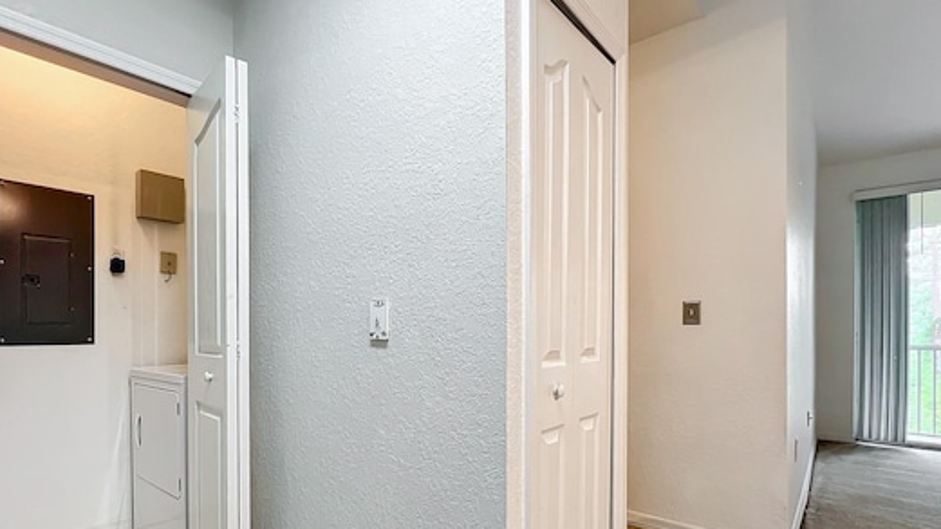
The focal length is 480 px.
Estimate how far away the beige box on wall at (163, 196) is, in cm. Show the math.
Opposite edges: (160, 172), (160, 222)
True size ≈ 27.8 cm
Apparent size = 222 − 172 = 50 px
Depth = focal length × true size / apparent size = 480 × 27.8 / 50 = 266.9 cm
